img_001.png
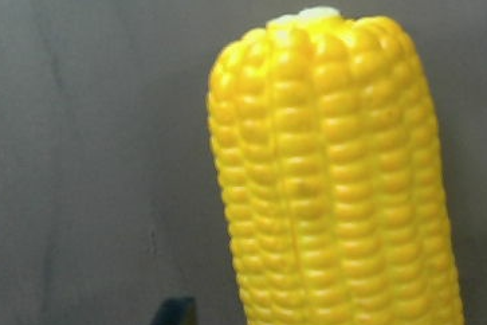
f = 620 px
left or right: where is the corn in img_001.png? right
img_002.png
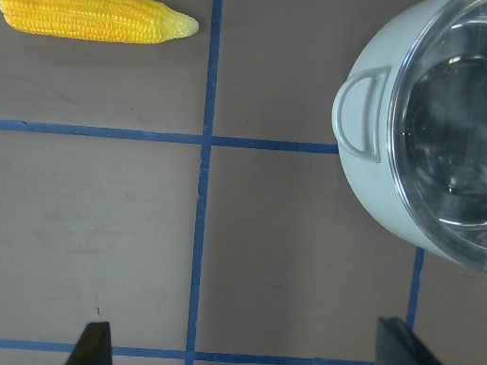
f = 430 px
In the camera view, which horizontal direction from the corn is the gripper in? right
